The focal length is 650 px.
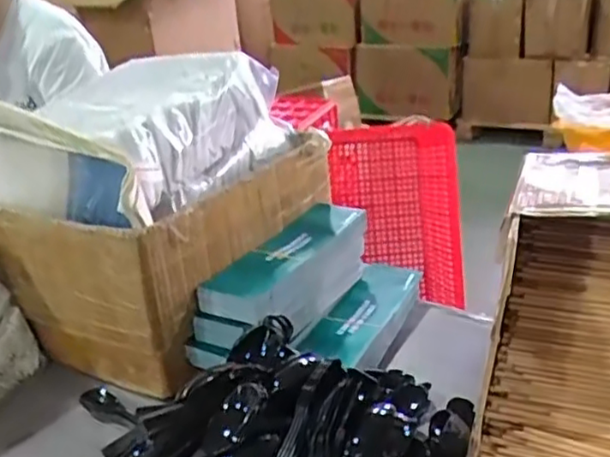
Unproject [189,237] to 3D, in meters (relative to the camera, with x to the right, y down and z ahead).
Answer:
(-0.130, 0.010, 0.740)

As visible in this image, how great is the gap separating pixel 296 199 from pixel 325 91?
1928 millimetres

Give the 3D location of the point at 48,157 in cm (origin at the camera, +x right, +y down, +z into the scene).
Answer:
(-28.7, -7.9, 74.6)

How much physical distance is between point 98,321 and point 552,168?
0.559 metres

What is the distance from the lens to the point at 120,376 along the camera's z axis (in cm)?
79.6

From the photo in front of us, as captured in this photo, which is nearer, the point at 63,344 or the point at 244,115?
the point at 63,344

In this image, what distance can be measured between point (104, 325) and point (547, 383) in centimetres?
48.4

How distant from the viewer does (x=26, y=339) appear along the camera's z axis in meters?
0.820

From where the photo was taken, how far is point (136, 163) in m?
0.702

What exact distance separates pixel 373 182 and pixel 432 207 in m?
0.217

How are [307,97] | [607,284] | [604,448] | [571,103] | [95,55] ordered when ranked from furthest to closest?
[307,97] → [95,55] → [571,103] → [607,284] → [604,448]

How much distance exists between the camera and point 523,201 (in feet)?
2.160

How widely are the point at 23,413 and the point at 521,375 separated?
575 mm

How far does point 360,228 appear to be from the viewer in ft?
2.937

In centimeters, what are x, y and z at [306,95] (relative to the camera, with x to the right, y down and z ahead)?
(0.6, -49.6, 241.3)

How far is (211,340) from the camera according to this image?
0.752 m

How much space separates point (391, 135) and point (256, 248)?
113.5cm

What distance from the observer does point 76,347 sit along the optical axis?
2.628 feet

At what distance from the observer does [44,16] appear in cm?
133.5

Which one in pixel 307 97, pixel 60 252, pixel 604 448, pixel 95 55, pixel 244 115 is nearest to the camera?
pixel 604 448

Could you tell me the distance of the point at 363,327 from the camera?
810 mm

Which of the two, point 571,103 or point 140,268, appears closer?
point 140,268

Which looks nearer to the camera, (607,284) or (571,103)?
(607,284)
